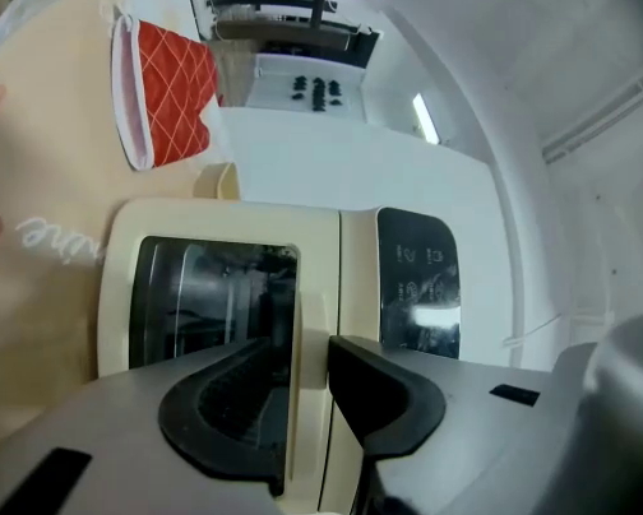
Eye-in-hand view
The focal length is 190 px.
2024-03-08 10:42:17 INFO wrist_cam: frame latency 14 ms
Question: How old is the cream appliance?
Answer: The photo doesn't show how old it is, so I can't tell.

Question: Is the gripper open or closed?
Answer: It is open.

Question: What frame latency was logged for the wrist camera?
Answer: 14 ms

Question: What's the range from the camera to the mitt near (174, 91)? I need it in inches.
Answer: about 4.2 inches

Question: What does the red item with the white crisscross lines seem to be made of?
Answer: It seems to be made of quilted fabric.

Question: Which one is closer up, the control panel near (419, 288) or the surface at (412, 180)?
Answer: the control panel near (419, 288)

